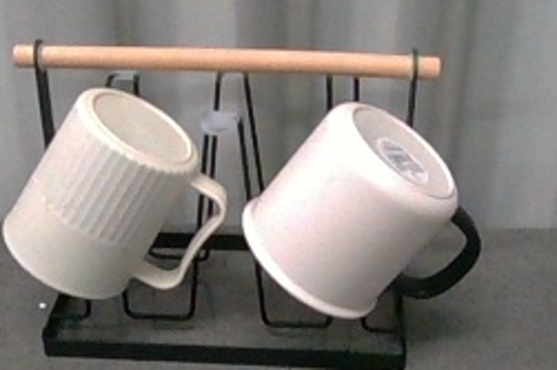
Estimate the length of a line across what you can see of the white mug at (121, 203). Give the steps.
Physical size: about 11.6 cm
Edge pixels: (65, 293), (174, 121)
Size in the image = sqrt((174 - 65)^2 + (293 - 121)^2) = 204 px
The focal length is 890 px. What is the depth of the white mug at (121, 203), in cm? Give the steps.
Depth = focal length * physical size / size in the image = 890 * 11.6 / 204 = 50.6 cm
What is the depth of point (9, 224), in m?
0.51
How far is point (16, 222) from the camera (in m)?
0.50
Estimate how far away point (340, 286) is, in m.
0.48
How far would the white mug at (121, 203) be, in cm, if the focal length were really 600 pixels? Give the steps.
Depth = focal length * physical size / size in the image = 600 * 11.6 / 204 = 34.1 cm
